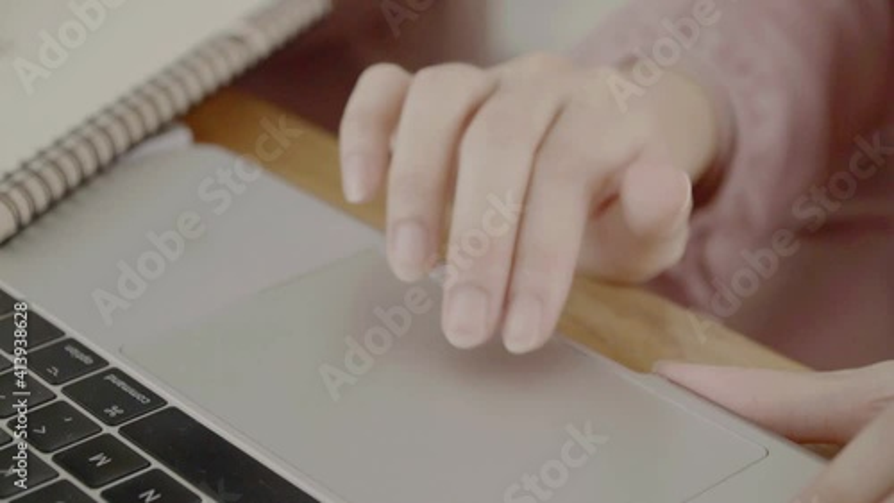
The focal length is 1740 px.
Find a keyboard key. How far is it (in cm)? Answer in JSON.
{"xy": [113, 396], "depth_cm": 34.3}
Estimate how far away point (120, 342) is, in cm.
36.1
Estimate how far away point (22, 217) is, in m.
0.399
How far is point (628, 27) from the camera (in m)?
0.510
